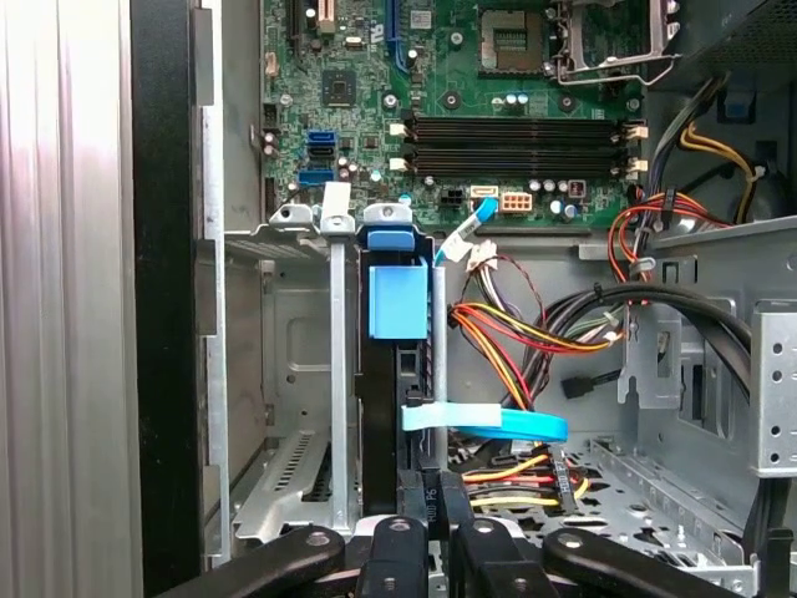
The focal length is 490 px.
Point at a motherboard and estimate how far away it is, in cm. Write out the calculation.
Pixel: (432, 105)
Endpoints: (263, 117), (640, 117)
Apparent size = 640 - 263 = 377 px
Physical size: about 24.2 cm
Depth = focal length * physical size / apparent size = 490 * 24.2 / 377 = 31.5 cm
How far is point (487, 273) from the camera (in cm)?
30.9
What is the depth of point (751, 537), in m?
0.20
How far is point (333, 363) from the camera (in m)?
0.18
